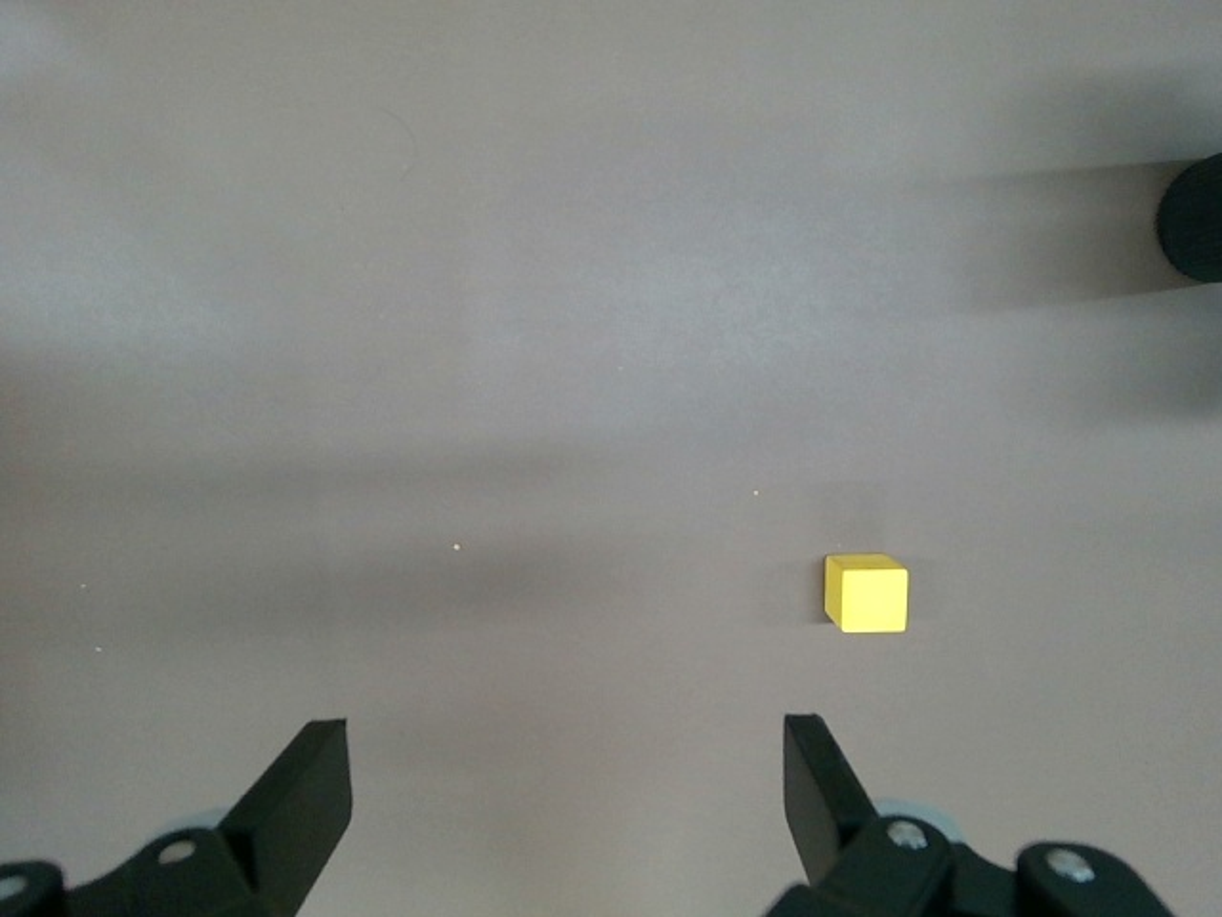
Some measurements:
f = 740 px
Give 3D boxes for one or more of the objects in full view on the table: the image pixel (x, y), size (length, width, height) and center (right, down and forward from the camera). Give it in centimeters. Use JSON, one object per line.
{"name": "yellow cube", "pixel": [863, 593], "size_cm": [5.2, 4.8, 4.9], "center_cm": [19.7, 10.2, 58.1]}

